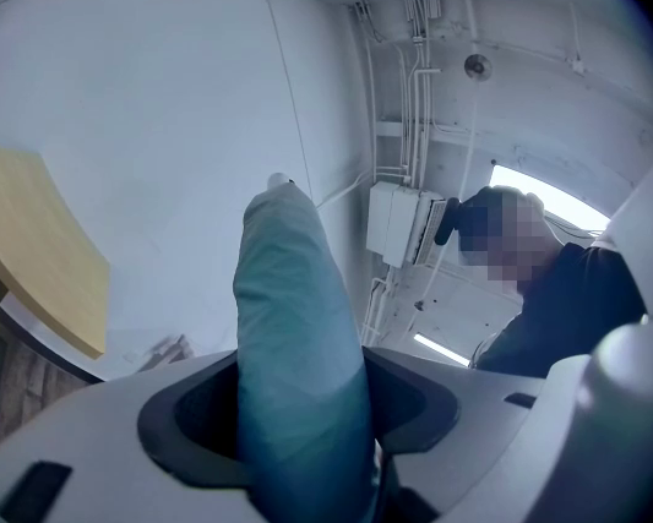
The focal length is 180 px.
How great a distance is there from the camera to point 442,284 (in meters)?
2.494

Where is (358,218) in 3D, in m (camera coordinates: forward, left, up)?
(2.244, -0.395, 0.522)

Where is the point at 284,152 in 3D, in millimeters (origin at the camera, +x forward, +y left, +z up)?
(1116, 265, 741)

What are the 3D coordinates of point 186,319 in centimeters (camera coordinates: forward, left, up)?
(97.3, 89.5, -38.8)

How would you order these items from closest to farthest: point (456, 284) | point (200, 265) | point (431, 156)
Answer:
1. point (200, 265)
2. point (431, 156)
3. point (456, 284)

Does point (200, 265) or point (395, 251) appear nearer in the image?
point (200, 265)

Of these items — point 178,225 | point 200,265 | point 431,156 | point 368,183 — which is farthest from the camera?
point 368,183

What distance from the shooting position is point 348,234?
2.195 meters

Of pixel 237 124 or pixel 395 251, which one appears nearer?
pixel 237 124

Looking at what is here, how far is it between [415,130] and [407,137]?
0.116 m

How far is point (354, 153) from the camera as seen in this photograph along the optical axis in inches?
67.70

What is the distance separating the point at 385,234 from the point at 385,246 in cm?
16.2

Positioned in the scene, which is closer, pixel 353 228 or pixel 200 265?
pixel 200 265

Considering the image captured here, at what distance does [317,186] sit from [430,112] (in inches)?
48.01

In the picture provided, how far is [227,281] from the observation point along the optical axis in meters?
1.139

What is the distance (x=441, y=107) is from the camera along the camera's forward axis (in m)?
1.228

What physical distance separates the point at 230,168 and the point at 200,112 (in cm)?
34.3

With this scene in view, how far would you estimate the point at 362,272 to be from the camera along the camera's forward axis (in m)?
2.990

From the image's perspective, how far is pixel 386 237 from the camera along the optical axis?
2.081 metres

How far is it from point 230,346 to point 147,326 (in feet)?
2.414

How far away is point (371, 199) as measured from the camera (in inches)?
75.34

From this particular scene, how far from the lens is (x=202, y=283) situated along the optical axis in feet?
3.264

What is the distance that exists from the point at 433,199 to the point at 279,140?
1375 millimetres
